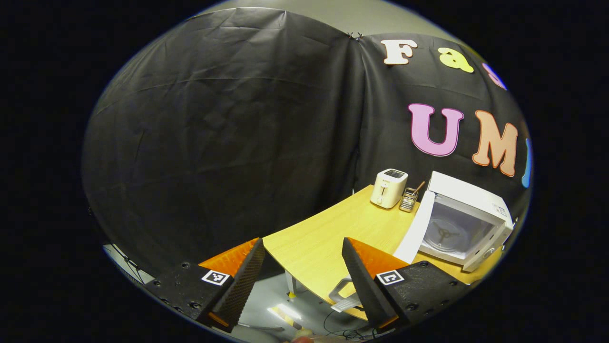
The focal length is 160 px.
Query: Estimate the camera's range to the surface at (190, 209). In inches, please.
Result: approx. 16.7 in
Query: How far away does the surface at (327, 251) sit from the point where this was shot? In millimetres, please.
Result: approx. 393 mm
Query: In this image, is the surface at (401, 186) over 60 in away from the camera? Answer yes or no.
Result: no
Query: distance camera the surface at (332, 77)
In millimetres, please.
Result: approx. 638 mm
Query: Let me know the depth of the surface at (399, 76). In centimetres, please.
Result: approx. 59.2 cm
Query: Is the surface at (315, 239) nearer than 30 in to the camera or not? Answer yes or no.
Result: yes
